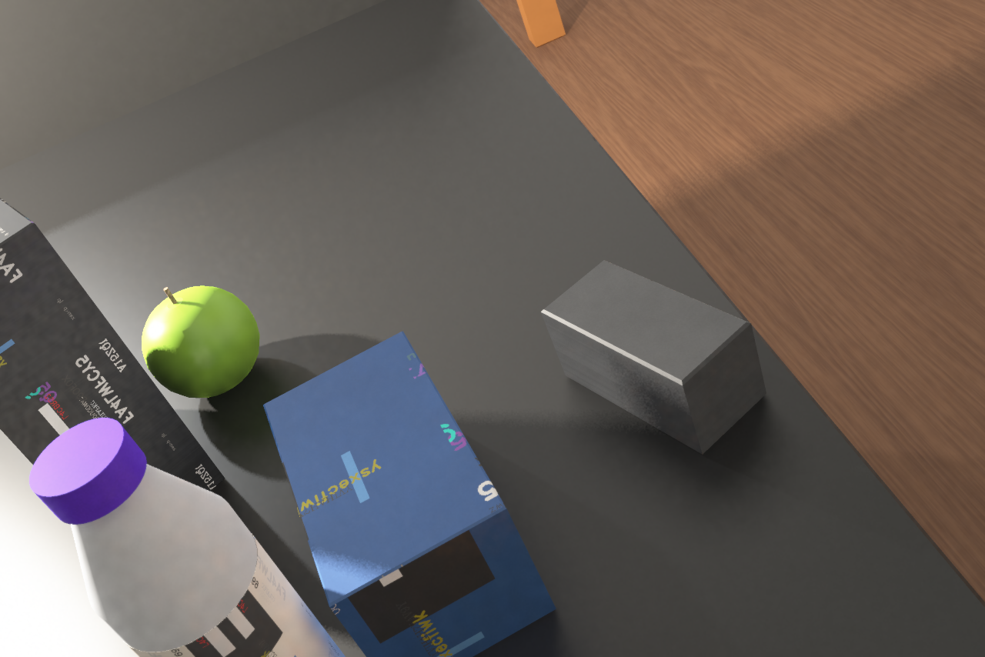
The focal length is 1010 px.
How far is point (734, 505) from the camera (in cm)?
40.4
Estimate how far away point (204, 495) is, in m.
0.32
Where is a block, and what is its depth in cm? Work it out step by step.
Position in the image: (657, 353)
Edges: (562, 294), (753, 404)
Apparent size = √((753 - 562)² + (404 - 294)²) = 220 px
Real size ≈ 9.8 cm
Distance from the camera = focal length × real size / apparent size = 1010 × 9.8 / 220 = 45.0 cm
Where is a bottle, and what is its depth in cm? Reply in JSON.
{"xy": [169, 555], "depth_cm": 30.3}
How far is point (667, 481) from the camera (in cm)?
42.3
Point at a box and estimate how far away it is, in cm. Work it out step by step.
Position in the image: (402, 511)
Edges: (314, 559), (483, 469)
Apparent size = √((483 - 314)² + (559 - 469)²) = 191 px
Real size ≈ 6.9 cm
Distance from the camera = focal length × real size / apparent size = 1010 × 6.9 / 191 = 36.5 cm
